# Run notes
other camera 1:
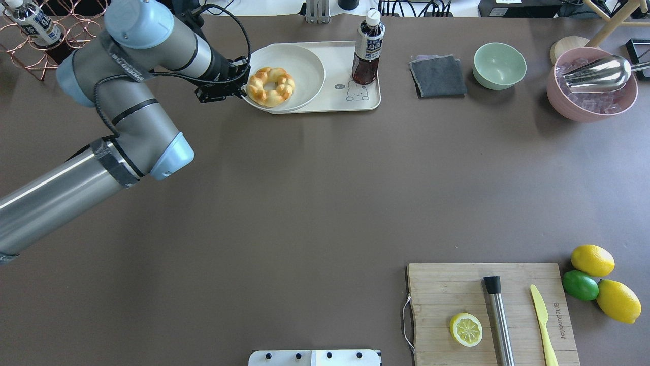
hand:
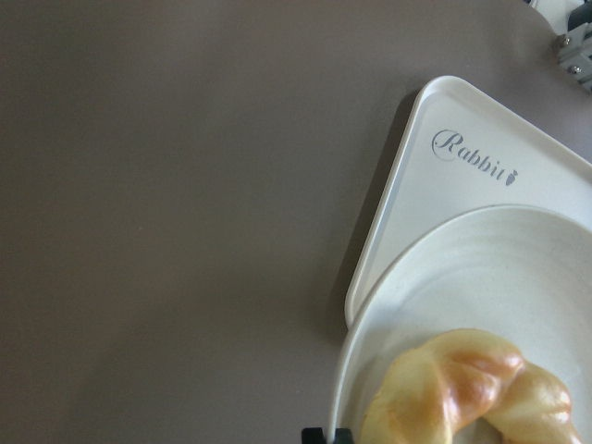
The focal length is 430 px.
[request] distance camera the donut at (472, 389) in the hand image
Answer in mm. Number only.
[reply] 175
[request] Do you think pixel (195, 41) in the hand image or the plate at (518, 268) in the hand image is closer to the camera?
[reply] plate at (518, 268) in the hand image
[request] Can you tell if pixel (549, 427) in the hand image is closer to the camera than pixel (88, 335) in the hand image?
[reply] Yes
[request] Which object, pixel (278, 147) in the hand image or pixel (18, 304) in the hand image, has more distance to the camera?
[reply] pixel (278, 147) in the hand image
